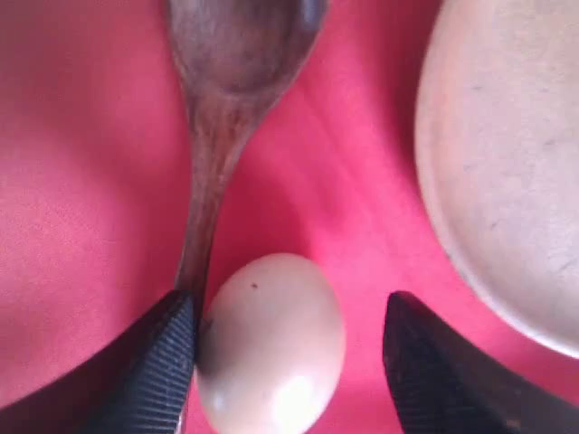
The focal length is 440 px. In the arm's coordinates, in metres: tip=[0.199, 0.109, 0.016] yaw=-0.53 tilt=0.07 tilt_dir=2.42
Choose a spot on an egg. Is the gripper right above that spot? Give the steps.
Egg: at (272, 347)
Spot straight below the gripper: (285, 317)
Offset right in the image: about -0.002 m
Offset up in the image: about 0.000 m
Image right, in the arm's axes = (cos(yaw), sin(yaw)) = (cos(-0.53), sin(-0.53)) = (0.863, -0.506)
Image up, in the arm's axes = (-sin(yaw), cos(yaw)) = (0.506, 0.863)
Move = offset right * image right + offset up * image up = -0.002 * (0.863, -0.506) + 0.000 * (0.506, 0.863) = (-0.002, 0.001) m
Goal = tip + move = (0.199, 0.109) + (-0.002, 0.001) = (0.197, 0.110) m
Distance to move = sqrt((-0.002)^2 + 0.001^2) = 0.002 m
Lined up (within 0.02 m)? 0.002 < 0.02, so yes
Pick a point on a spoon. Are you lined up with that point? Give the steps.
Spoon: at (218, 136)
Spot straight below the gripper: (285, 317)
Offset right in the image: about -0.020 m
Offset up in the image: about 0.045 m
Image right, in the arm's axes = (cos(yaw), sin(yaw)) = (cos(-0.53), sin(-0.53)) = (0.863, -0.506)
Image up, in the arm's axes = (-sin(yaw), cos(yaw)) = (0.506, 0.863)
Move = offset right * image right + offset up * image up = -0.020 * (0.863, -0.506) + 0.045 * (0.506, 0.863) = (0.006, 0.049) m
Goal = tip + move = (0.199, 0.109) + (0.006, 0.049) = (0.205, 0.158) m
Distance to move = sqrt(0.006^2 + 0.049^2) = 0.049 m
Lined up (within 0.02 m)? 0.049 >= 0.02, so no
